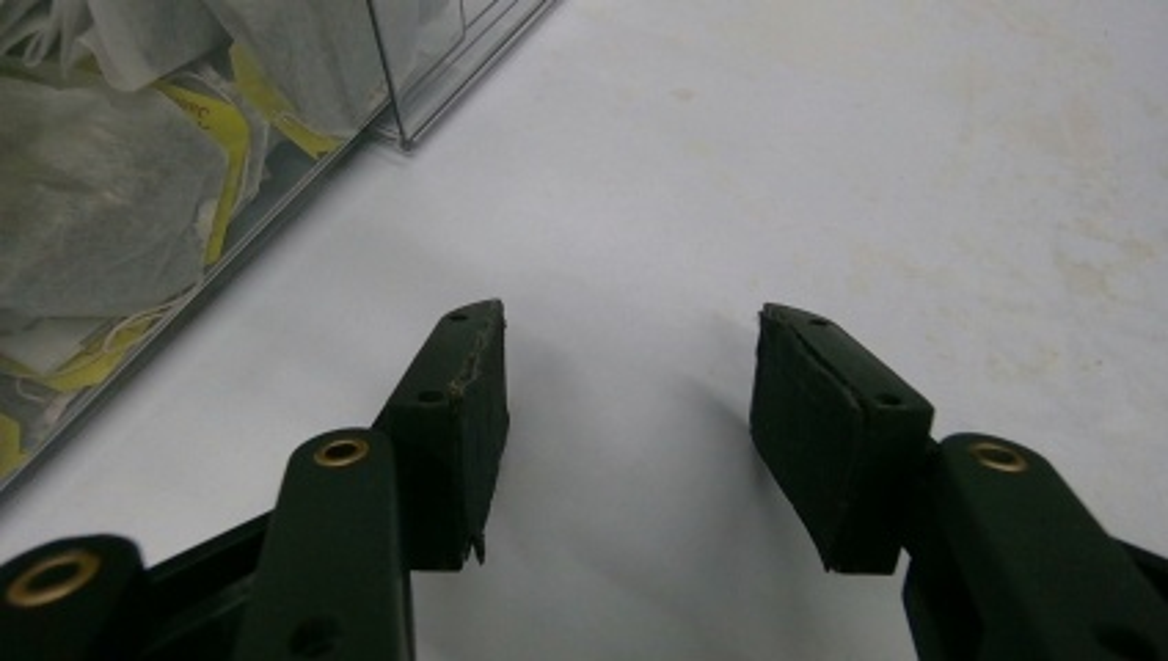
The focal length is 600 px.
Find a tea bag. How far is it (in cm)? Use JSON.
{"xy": [111, 166], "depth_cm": 9.1}
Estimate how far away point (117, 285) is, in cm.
9.7
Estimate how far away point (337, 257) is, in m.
0.126
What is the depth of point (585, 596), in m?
0.095
